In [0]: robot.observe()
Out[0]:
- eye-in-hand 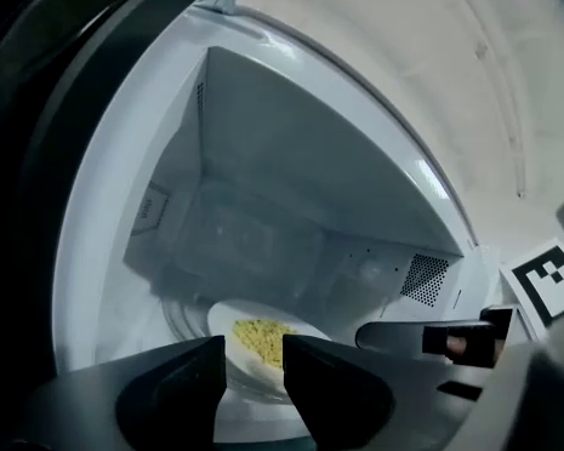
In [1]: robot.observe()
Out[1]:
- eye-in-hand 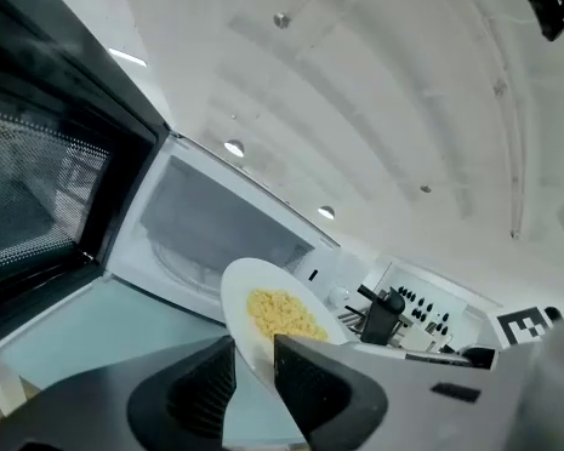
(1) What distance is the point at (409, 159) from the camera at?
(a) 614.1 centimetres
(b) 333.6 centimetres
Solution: (b)
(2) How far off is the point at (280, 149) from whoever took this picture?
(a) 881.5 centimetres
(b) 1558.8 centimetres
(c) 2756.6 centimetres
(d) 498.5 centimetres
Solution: (d)
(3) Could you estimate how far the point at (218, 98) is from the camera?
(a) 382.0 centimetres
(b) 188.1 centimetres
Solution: (a)
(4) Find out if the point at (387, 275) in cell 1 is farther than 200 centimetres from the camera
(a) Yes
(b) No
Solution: (a)
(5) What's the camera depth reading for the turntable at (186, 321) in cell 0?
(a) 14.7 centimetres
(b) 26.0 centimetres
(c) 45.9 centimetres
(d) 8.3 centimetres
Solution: (a)
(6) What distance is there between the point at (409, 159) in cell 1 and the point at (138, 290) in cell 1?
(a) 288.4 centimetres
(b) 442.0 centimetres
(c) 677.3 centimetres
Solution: (b)
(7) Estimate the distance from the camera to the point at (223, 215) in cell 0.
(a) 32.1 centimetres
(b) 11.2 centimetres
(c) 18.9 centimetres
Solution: (a)
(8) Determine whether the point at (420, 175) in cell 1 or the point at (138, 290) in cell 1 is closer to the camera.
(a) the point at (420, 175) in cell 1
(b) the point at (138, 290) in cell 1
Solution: (b)
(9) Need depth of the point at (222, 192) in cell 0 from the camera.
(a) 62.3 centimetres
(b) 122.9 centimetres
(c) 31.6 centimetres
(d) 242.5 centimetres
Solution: (c)
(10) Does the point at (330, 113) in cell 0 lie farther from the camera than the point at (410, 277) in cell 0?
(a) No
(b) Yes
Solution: (a)
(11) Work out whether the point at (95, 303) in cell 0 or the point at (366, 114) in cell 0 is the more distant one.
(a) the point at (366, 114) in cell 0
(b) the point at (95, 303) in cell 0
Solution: (a)
